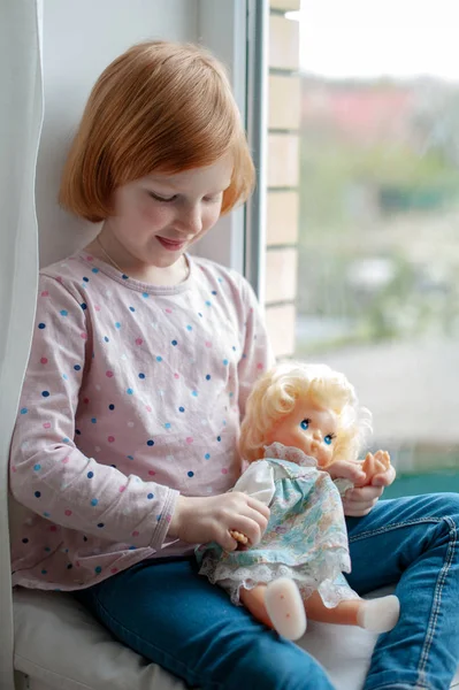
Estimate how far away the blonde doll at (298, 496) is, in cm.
115.3
